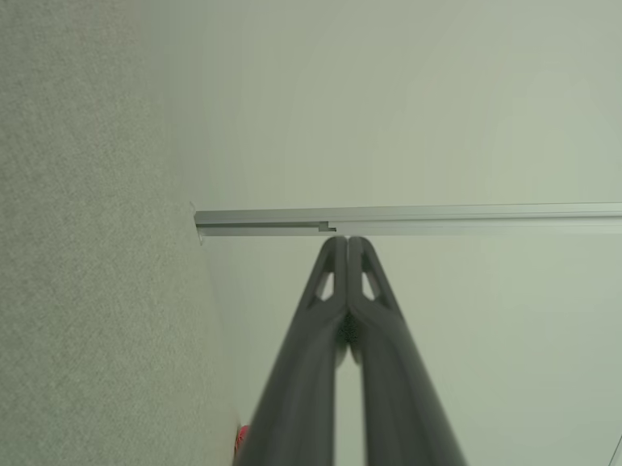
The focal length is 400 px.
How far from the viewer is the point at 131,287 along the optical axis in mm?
294

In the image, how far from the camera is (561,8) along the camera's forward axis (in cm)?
53.9

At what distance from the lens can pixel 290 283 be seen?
815 mm

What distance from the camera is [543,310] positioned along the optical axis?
2.516 ft

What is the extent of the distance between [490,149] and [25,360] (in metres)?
0.660

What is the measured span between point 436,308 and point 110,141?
2.255 feet

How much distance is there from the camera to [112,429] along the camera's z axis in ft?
0.857

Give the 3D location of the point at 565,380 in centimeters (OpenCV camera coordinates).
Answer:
(58.6, 34.3, 84.5)

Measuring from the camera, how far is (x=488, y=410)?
90.7 cm

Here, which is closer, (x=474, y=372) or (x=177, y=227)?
(x=177, y=227)

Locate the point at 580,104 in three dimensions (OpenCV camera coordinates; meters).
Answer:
(0.447, -0.214, 0.596)

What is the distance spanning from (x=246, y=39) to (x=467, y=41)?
1.118 ft

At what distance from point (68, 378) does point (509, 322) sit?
79.4 centimetres

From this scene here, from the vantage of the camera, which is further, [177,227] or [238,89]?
[238,89]

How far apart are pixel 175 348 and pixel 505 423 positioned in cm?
89.1

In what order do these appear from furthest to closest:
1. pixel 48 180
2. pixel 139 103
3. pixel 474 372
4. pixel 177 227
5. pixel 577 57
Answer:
pixel 474 372, pixel 577 57, pixel 177 227, pixel 139 103, pixel 48 180

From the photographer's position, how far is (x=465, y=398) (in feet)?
2.946

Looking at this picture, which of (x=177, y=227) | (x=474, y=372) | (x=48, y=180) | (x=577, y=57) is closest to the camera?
(x=48, y=180)

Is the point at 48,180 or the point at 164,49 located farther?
the point at 164,49

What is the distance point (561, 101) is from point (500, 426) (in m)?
0.771

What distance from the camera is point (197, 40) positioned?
61.7cm

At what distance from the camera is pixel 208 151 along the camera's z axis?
695 millimetres

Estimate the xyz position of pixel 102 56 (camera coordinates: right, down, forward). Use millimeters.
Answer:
(-133, -114, 265)
